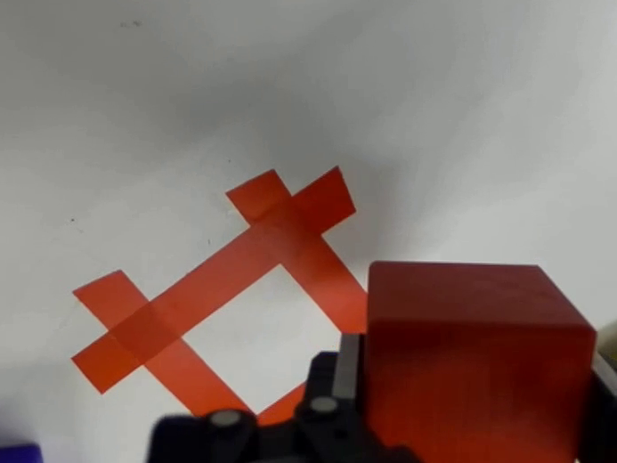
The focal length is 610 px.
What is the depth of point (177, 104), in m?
0.194
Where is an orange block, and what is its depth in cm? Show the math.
Position in the image: (480, 337)
Edge pixels: (364, 376), (587, 391)
Span in pixels = sqrt((587 - 364)**2 + (391 - 376)**2) = 224 px
Real span ~ 5.1 cm
Distance from the camera = focal length * real span / span in pixels = 610 * 5.1 / 224 = 13.9 cm
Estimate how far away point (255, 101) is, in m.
0.199
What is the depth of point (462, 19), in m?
0.203
